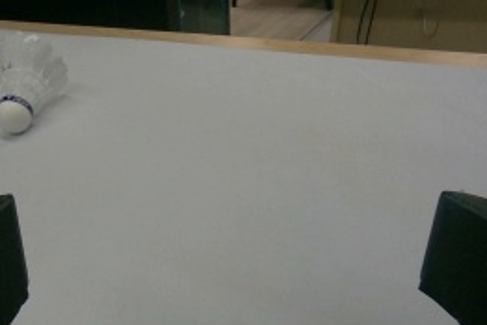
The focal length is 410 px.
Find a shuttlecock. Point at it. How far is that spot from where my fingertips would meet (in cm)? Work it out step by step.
Where the fingertips would meet: pixel (226, 238), depth ≈ 11.2 cm
Shuttlecock: pixel (32, 69), depth ≈ 33.7 cm
Ahead = object depth − fingertip depth = 33.7 − 11.2 = 22.5 cm
Right of the fingertips ≈ -14.4 cm
Down from the fingertips ≈ -12.8 cm
Distance = √(ahead² + right² + down²) = √(22.5² + (-14.4)² + (-12.8)²) = 29.6 cm
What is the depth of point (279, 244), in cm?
20.3
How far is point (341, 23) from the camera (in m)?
1.428
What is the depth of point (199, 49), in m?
0.446
